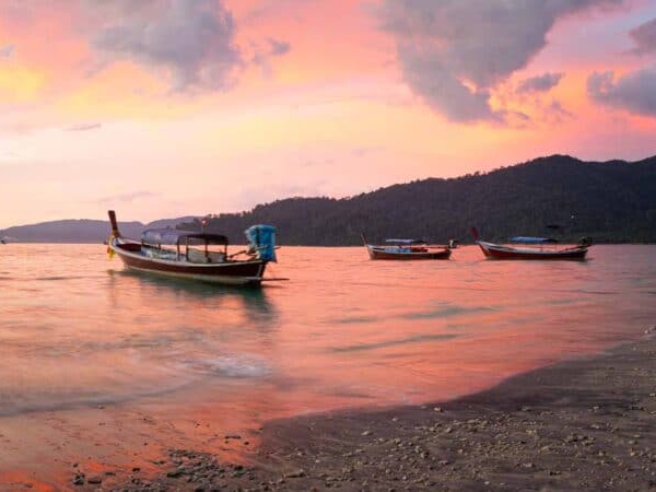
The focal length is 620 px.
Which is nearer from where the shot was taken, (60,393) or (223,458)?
(223,458)

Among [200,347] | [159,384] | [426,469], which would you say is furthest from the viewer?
[200,347]

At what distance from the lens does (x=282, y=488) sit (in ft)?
21.7

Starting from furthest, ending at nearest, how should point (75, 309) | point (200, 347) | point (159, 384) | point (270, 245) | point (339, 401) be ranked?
point (270, 245) > point (75, 309) > point (200, 347) > point (159, 384) > point (339, 401)

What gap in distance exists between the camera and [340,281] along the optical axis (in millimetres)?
55173

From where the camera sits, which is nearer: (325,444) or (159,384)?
(325,444)

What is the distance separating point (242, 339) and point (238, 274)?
21.2 meters

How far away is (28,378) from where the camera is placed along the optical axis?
47.7 feet

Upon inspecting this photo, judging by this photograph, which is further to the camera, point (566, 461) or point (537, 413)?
point (537, 413)

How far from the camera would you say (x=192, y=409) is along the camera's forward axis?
36.7 feet

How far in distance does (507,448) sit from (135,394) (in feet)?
26.4

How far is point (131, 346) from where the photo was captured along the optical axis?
2034cm

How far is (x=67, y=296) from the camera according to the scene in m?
40.3

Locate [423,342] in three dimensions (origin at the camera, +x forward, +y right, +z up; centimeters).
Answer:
(2009, 304, -310)

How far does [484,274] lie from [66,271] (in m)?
47.7

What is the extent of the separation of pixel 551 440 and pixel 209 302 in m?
29.3

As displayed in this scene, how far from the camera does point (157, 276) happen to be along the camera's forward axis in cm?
5171

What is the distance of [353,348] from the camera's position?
1919 centimetres

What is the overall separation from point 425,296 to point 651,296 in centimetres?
1237

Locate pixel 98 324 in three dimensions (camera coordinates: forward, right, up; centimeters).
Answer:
(2646, -997, -341)

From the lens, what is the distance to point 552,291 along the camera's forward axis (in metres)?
41.9

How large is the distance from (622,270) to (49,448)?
69.2 metres

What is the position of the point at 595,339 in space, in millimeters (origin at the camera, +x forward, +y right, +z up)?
(19270, 8040, -2824)
